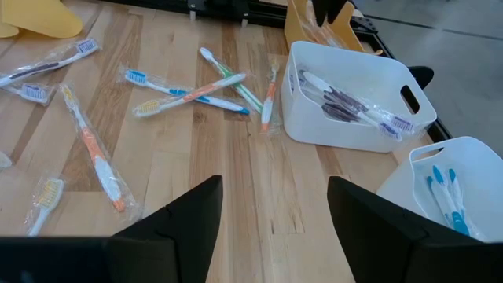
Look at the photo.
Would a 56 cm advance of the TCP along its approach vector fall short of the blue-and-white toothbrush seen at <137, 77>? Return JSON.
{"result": false}
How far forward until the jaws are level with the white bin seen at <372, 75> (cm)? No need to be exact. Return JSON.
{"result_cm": 34}
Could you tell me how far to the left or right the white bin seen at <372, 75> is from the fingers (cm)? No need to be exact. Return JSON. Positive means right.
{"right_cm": 19}
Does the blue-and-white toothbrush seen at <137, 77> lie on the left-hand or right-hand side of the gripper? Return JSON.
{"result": "left"}
